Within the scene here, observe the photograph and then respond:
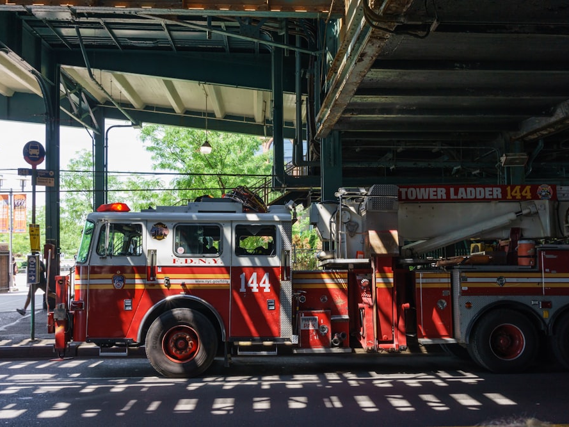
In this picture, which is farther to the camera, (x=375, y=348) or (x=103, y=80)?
(x=103, y=80)

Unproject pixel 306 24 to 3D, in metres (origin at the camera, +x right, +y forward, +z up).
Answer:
(0.59, 14.30, 4.93)

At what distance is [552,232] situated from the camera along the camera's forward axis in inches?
405

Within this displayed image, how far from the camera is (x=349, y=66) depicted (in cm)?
916

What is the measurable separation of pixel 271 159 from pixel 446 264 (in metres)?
21.5

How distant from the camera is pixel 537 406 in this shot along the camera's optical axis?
23.1 ft

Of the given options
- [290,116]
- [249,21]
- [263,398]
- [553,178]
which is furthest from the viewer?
[290,116]

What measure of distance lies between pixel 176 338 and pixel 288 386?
199 centimetres

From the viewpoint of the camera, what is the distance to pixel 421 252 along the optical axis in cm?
1043

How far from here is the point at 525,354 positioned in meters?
9.28

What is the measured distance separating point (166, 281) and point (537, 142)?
40.4 feet

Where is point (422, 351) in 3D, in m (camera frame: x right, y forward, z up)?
(2.90, 11.45, -2.90)

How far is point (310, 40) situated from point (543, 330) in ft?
29.7

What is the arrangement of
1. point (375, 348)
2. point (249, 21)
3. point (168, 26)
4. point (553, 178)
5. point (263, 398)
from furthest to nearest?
point (553, 178) → point (168, 26) → point (249, 21) → point (375, 348) → point (263, 398)

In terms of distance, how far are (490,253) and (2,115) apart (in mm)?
20779

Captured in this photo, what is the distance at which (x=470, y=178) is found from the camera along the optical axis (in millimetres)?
19548

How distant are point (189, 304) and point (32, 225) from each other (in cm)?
595

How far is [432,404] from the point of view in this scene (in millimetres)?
7263

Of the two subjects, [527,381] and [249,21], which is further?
[249,21]

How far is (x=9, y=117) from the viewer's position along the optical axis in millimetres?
23221

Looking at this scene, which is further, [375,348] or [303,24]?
[303,24]

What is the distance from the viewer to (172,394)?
7.97 m

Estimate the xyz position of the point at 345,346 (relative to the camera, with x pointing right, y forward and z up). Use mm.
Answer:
(1030, 9267, -2243)
